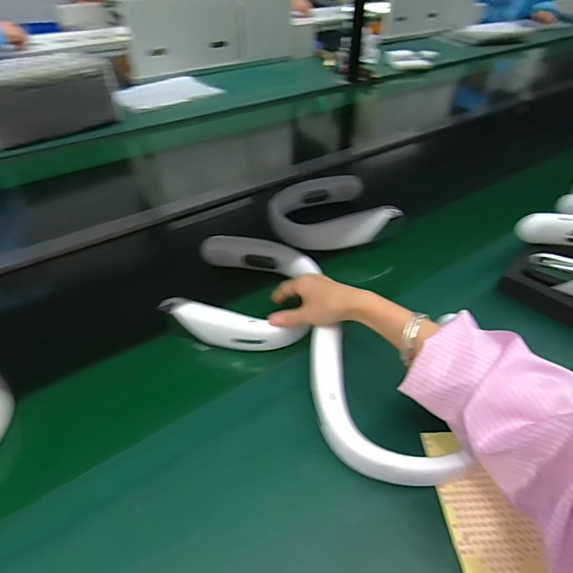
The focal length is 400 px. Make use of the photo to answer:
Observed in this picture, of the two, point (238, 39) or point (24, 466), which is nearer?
point (24, 466)

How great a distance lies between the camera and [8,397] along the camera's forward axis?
1.525ft

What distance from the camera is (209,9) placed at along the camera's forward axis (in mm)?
1407

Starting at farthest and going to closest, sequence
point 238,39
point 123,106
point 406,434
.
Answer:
point 238,39 → point 123,106 → point 406,434

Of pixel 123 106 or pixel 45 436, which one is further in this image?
pixel 123 106

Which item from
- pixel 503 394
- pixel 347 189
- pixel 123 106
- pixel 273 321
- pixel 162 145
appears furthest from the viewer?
pixel 162 145

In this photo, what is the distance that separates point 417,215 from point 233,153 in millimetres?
876

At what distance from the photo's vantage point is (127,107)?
1.129 meters

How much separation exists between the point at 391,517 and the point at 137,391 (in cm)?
34.1

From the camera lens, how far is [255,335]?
0.514 m

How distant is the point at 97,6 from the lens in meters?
1.893

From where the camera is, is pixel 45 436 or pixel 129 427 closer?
pixel 45 436

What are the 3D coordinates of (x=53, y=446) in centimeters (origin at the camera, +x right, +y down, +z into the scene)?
(-27.2, 18.7, 46.8)

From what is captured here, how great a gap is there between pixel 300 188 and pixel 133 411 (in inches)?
19.05

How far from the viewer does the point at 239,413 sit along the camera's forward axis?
47.5 cm

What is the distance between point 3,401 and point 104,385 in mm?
105

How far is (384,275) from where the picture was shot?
0.792 m

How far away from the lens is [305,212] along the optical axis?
0.854 m

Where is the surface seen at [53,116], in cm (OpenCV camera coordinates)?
(-59.4, -43.3, 102.2)

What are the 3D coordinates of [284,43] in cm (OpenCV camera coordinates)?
(-0.7, -96.5, 159.2)

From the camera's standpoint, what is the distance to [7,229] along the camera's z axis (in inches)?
51.43

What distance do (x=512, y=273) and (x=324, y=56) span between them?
138.4 cm

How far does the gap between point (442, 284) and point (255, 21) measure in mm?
1302
